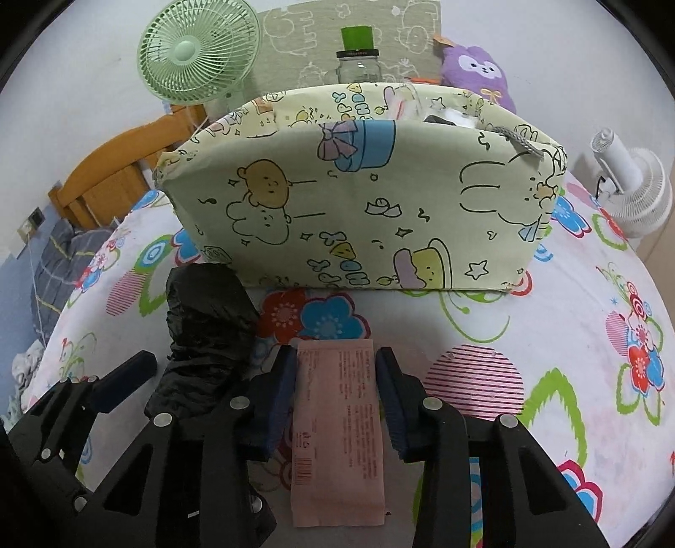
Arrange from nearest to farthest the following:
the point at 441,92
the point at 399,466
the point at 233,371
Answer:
the point at 399,466 < the point at 233,371 < the point at 441,92

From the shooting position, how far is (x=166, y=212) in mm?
274

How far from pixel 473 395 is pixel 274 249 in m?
0.124

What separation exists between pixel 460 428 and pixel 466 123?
0.175 meters

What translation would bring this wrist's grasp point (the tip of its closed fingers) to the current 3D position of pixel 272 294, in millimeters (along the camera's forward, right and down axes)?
(35, -41, -33)

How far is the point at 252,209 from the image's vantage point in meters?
0.109

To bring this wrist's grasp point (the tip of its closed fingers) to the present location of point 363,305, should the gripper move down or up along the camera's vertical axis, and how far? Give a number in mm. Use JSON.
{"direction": "up", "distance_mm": 27}

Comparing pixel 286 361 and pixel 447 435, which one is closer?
pixel 447 435

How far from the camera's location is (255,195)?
0.340 ft

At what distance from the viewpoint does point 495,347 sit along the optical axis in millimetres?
121

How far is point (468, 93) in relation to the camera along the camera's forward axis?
0.495ft

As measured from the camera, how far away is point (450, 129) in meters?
0.073

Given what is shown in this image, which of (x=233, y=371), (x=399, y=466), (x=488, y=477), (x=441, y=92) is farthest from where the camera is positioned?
(x=441, y=92)

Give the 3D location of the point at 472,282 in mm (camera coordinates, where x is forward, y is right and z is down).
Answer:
(133, 78, -4)

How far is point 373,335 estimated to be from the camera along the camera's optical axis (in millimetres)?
138

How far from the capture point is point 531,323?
12.5cm

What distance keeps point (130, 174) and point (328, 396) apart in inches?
34.62

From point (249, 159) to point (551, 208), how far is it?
134 millimetres

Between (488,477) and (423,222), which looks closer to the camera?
(488,477)

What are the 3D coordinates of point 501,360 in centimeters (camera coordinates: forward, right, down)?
(11.5, 8.9, 3.9)

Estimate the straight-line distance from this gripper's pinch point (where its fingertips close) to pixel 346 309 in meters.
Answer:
0.033

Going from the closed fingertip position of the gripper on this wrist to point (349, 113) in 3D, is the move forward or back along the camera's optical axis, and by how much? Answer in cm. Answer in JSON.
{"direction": "forward", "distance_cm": 5.9}

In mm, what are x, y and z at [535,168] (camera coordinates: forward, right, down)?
(73, 80, -48)

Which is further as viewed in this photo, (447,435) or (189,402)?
(189,402)

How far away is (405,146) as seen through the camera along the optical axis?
8.0cm

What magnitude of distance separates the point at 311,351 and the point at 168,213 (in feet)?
0.916

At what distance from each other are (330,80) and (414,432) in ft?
1.998
